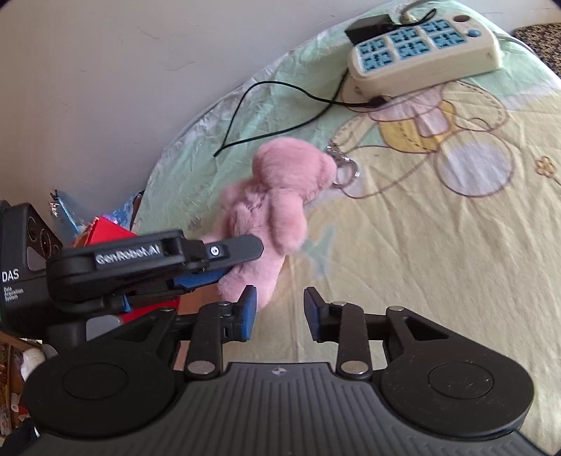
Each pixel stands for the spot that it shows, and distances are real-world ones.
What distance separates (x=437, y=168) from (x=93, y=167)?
0.918 m

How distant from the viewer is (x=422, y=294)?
0.459 feet

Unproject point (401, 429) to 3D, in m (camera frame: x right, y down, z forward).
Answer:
(0.024, 0.039, 0.036)

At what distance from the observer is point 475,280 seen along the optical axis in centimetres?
12.1

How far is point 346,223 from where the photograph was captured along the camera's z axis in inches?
7.84

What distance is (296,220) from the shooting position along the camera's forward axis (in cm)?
20.0

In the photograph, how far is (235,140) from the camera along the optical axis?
38.1cm

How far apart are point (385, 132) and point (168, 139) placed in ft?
1.877

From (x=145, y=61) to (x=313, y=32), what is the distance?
349 millimetres

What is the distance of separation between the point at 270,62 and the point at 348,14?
181mm

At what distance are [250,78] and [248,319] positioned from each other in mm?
464

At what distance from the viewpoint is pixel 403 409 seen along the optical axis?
0.041 m

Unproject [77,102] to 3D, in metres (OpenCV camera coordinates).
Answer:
(-0.534, -0.329, 0.471)

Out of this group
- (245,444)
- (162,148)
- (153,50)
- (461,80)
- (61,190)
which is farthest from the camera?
(61,190)

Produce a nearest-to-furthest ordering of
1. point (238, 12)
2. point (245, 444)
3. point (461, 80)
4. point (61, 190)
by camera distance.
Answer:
point (245, 444)
point (461, 80)
point (238, 12)
point (61, 190)

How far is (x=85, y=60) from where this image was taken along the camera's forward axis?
37.4cm

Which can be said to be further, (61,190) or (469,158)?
(61,190)

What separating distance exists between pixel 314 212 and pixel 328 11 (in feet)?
1.273

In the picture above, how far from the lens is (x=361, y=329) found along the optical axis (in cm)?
7.4

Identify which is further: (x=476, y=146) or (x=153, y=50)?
(x=153, y=50)

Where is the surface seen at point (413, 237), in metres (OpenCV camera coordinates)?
(0.089, 0.006, 0.160)

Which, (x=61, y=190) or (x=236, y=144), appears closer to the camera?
(x=236, y=144)

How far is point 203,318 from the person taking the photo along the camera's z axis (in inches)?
3.22
